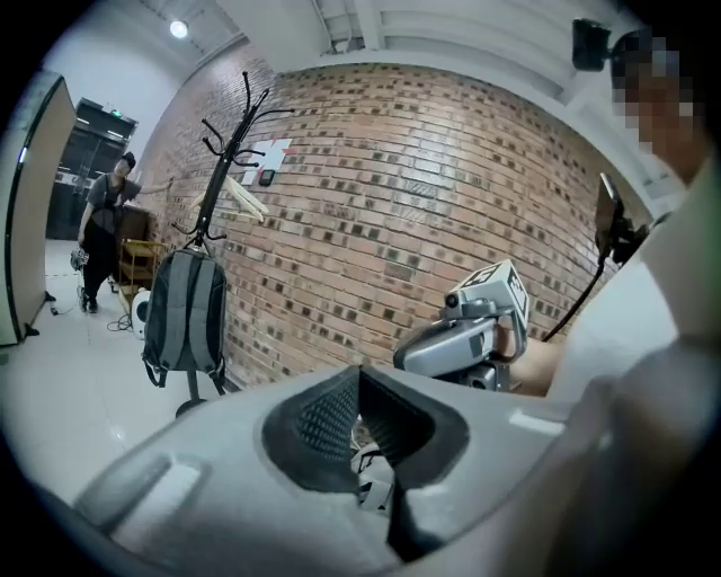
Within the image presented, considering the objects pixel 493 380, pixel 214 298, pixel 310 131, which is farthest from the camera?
pixel 310 131

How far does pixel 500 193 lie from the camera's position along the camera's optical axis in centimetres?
57.1

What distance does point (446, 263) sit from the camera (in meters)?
0.639

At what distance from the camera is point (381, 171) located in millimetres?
667

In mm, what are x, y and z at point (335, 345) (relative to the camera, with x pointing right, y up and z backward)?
(-117, -268, -750)

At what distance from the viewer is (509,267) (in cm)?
15.7

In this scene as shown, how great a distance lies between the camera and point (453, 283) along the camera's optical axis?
63.9 cm

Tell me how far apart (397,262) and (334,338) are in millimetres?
437

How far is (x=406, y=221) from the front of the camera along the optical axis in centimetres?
66.1

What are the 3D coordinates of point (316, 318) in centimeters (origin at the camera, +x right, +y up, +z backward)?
(-20.5, -14.5, -75.9)

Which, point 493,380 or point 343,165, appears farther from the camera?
point 343,165

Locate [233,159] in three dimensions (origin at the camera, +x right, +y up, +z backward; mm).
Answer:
(-507, 510, -489)

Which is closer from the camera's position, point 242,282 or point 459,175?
point 459,175

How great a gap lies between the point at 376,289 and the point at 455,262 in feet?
1.122

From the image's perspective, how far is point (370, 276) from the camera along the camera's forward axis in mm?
702

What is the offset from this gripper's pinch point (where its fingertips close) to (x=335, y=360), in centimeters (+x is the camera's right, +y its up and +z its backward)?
(-12.8, -29.0, -64.5)

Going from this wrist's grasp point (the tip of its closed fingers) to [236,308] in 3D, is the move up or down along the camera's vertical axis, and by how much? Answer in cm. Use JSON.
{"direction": "down", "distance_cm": 7.1}

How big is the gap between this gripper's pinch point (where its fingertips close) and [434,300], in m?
0.619

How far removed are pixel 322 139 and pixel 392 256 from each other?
0.723 metres

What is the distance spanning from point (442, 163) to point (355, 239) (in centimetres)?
52.2

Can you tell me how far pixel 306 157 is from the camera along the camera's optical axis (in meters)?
0.729

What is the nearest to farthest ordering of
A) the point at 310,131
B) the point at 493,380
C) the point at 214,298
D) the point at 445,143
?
the point at 493,380, the point at 214,298, the point at 445,143, the point at 310,131

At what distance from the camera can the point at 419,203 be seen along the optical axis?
2.117ft

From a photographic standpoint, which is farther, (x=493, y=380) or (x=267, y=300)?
(x=267, y=300)

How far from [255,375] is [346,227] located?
999 mm

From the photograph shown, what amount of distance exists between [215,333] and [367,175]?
0.903 m

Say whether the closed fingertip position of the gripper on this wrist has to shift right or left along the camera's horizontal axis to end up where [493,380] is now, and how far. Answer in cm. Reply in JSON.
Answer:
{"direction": "right", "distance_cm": 13.5}
